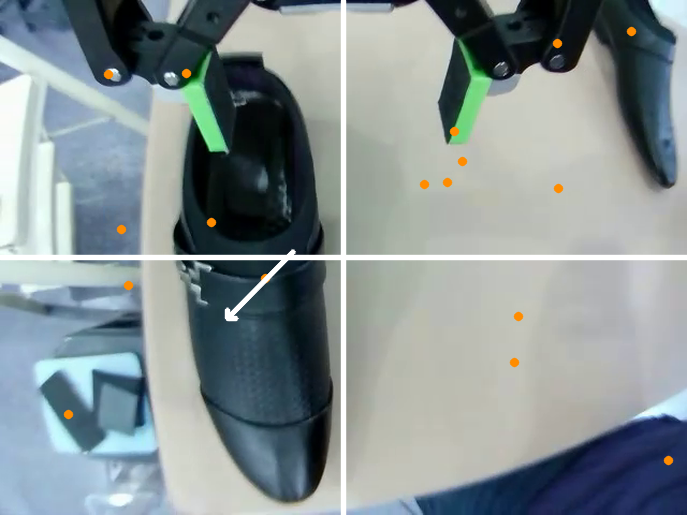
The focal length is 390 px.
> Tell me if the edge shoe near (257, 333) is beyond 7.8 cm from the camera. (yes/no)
yes
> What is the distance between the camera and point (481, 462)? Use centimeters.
26.2 cm
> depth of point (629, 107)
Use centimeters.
33.7 cm
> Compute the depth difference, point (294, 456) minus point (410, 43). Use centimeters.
-10.7 cm
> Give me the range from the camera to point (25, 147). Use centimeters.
46.6 cm
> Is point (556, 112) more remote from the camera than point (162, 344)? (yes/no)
yes
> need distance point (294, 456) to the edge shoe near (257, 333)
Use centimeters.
8.6 cm
